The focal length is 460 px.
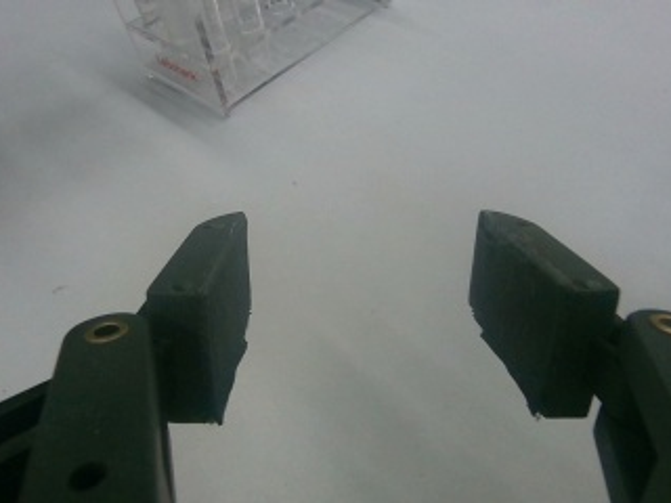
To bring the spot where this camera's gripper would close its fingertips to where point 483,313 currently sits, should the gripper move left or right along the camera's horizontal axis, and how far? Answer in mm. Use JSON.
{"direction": "right", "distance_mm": 25}

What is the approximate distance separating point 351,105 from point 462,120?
60 mm

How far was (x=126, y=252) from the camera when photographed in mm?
200

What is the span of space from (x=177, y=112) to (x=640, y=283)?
24.2 cm

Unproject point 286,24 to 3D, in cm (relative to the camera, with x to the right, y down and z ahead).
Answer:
(-2.8, -13.0, 25.9)

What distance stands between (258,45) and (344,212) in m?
0.117

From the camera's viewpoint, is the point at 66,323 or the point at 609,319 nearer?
the point at 609,319

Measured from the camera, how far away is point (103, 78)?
0.945ft

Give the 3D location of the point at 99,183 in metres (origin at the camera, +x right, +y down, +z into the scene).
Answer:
(-0.120, -0.035, 0.228)

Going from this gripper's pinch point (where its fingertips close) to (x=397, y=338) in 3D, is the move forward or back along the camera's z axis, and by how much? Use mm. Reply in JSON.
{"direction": "forward", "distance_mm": 55}

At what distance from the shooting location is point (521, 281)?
0.280 feet

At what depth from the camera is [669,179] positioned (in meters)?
0.203

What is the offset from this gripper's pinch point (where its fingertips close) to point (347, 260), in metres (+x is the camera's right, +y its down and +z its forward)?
(-0.002, -0.003, 0.077)

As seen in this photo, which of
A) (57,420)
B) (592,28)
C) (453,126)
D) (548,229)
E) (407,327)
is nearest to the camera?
(57,420)

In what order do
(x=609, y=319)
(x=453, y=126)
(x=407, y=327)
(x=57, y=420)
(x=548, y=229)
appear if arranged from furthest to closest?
(x=453, y=126), (x=548, y=229), (x=407, y=327), (x=609, y=319), (x=57, y=420)

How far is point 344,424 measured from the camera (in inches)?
5.92

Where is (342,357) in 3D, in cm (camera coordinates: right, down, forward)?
(0.3, 3.8, 16.4)

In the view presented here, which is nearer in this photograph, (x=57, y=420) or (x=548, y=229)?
(x=57, y=420)

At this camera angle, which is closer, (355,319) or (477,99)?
(355,319)

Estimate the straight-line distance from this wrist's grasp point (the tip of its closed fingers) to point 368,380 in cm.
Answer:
6.0

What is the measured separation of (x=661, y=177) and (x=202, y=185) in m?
0.211

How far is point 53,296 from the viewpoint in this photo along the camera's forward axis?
189mm

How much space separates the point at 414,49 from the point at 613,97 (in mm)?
114

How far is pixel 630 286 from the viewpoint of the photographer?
173mm

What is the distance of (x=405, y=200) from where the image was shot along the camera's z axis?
207mm

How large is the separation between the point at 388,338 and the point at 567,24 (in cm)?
24.4

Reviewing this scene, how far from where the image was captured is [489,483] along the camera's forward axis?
13.7 centimetres
